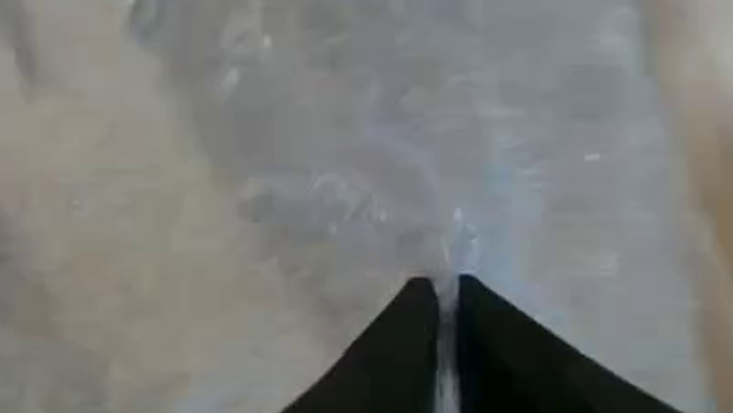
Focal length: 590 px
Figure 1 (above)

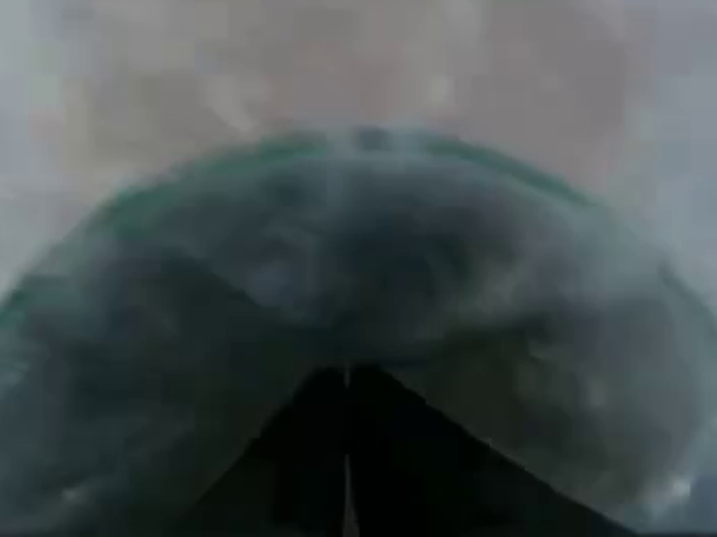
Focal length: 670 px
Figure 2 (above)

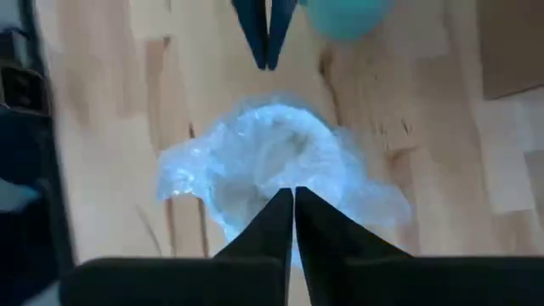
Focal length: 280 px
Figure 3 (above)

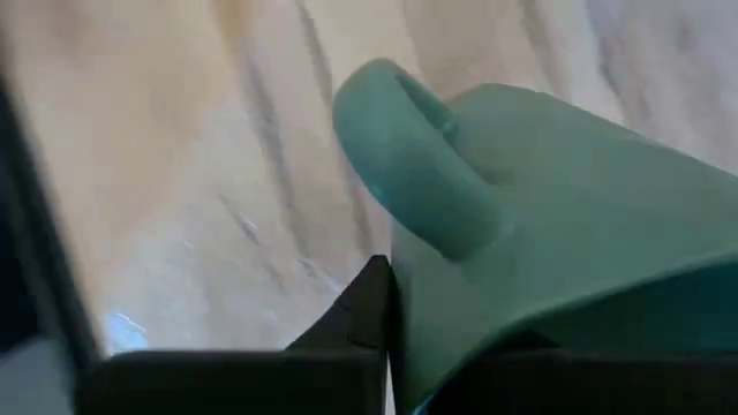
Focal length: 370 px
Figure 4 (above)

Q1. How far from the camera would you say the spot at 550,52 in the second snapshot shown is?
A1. 0.167 m

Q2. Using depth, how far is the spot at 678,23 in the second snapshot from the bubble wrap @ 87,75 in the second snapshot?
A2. 0.144 m

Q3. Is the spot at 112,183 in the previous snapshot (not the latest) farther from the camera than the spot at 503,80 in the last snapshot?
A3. yep

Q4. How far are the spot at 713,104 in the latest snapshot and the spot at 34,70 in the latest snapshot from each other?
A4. 0.351 m

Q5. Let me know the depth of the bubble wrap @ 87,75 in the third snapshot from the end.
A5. 0.163 m

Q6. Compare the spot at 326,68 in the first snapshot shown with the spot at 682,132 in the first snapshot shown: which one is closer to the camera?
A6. the spot at 326,68 in the first snapshot shown

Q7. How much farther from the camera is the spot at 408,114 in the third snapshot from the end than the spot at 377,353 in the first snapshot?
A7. 0.094 m

